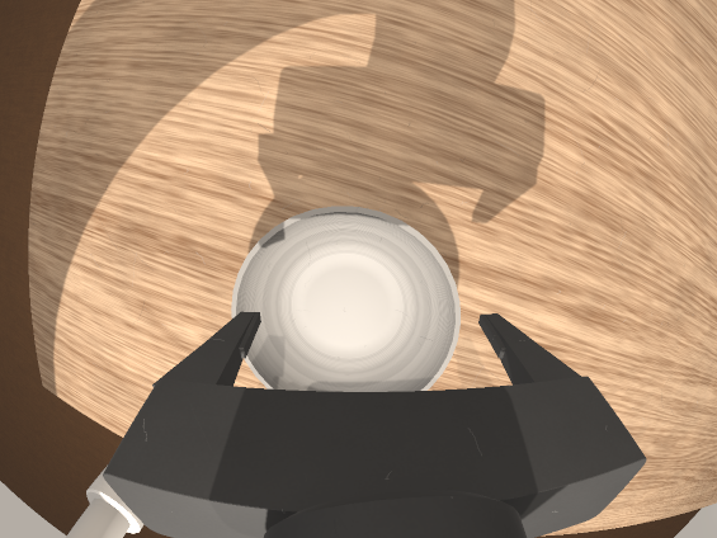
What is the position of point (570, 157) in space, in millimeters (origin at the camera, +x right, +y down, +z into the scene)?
(139, -73, 184)

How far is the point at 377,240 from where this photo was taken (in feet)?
0.624

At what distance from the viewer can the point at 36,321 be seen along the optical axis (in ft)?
0.761

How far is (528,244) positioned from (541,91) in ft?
0.331

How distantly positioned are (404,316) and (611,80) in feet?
0.745

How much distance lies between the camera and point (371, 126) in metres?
0.186

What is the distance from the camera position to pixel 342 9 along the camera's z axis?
168 millimetres

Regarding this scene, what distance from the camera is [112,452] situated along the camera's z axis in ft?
4.806

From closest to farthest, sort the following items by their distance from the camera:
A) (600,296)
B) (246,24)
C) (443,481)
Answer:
(443,481) < (246,24) < (600,296)

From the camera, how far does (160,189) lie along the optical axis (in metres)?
0.199

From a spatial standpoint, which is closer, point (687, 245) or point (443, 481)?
point (443, 481)

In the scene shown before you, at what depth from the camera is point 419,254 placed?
18.2 centimetres

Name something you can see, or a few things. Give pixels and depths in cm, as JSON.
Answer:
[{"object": "bowl", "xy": [348, 303], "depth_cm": 20.8}]

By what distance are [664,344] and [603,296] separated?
0.107 metres

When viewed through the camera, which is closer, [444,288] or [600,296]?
[444,288]

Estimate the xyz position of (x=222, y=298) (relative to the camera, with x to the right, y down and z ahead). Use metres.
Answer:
(-0.092, 0.020, 0.215)

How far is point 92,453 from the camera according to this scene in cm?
149.6

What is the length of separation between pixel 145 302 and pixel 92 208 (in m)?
0.088
